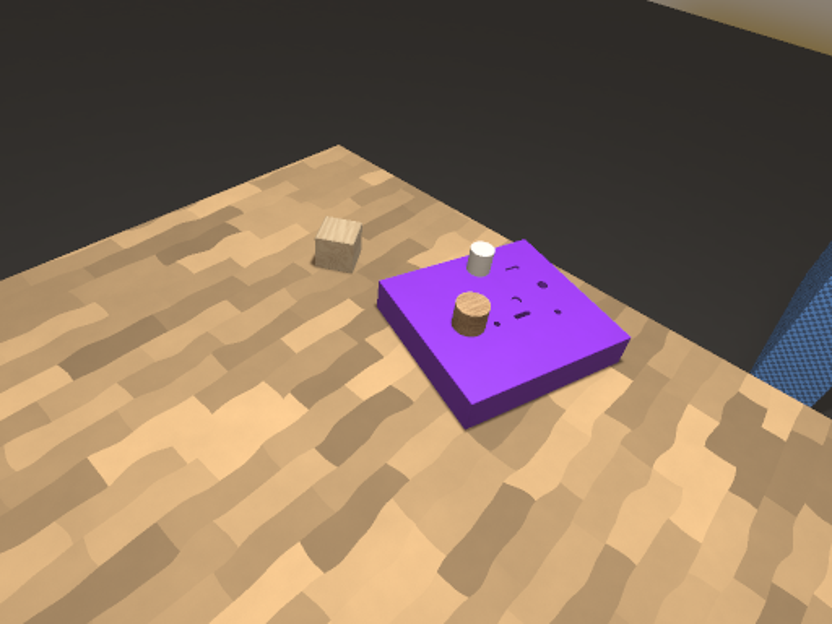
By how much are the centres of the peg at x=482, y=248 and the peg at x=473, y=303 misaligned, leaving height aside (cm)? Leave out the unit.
9.6
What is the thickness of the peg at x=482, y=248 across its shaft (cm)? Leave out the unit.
2.8
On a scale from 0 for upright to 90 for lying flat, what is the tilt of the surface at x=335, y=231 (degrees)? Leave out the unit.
89
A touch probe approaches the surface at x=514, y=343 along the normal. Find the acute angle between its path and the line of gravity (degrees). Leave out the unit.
0
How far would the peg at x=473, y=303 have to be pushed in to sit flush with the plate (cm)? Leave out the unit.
3.0
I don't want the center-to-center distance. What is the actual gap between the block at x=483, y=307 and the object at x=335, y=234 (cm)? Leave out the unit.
6.5
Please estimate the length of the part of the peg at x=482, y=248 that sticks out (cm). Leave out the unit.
3.0
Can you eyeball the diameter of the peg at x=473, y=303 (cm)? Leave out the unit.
3.7
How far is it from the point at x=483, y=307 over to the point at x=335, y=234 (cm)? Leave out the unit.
21.4
